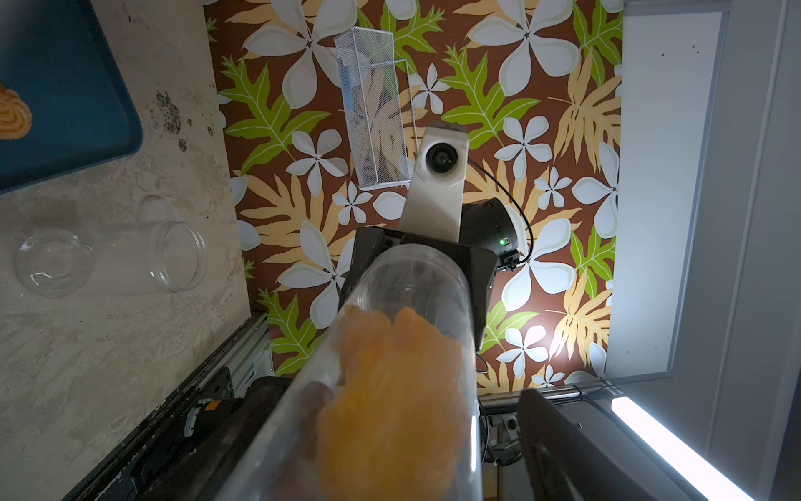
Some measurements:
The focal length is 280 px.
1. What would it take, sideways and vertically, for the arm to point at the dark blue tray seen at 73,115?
12.9 inches left; 2.8 inches up
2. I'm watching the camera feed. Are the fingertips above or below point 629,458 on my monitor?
above
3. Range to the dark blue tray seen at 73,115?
11.1 inches
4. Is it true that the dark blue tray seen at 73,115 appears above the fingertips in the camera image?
yes
